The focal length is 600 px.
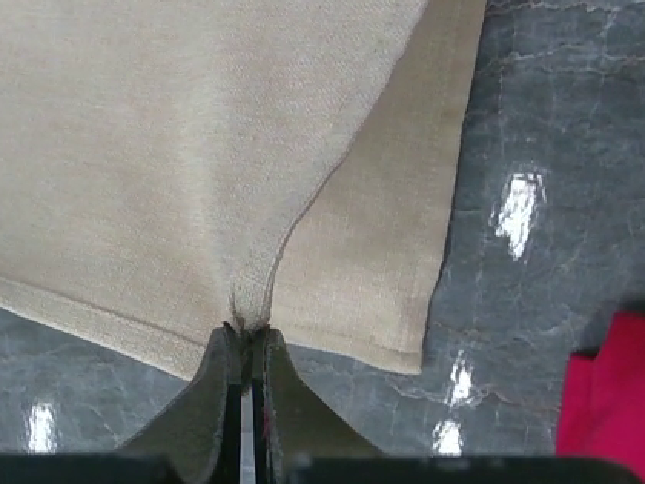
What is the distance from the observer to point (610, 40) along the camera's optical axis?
0.22 metres

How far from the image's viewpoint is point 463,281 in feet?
0.81

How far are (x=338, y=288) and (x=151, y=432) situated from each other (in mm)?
177

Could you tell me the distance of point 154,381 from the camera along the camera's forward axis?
0.952 ft

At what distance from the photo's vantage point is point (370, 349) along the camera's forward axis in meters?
0.26

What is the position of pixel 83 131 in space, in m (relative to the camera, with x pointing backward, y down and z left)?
(-0.235, -0.045, 0.096)

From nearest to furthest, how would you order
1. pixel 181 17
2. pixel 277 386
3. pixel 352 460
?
pixel 352 460 < pixel 277 386 < pixel 181 17

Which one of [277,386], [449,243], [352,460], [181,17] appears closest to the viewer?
[352,460]

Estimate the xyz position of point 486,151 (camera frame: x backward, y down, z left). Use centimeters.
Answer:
(-23.2, -3.4, -6.0)

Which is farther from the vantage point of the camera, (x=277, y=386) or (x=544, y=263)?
(x=544, y=263)

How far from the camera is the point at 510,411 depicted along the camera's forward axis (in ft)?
0.83

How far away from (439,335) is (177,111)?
138 mm

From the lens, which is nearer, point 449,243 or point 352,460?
point 352,460

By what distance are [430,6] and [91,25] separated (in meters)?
0.13

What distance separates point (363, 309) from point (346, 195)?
0.05 meters

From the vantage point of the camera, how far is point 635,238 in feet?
0.75

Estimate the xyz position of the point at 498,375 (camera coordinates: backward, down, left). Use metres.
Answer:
(-0.252, 0.055, -0.071)

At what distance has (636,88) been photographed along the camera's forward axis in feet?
0.71

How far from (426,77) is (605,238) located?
8.9cm

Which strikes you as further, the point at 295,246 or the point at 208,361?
the point at 295,246

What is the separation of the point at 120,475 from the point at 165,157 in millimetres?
203

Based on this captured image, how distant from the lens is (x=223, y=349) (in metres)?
0.12

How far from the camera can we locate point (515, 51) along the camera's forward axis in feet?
0.73
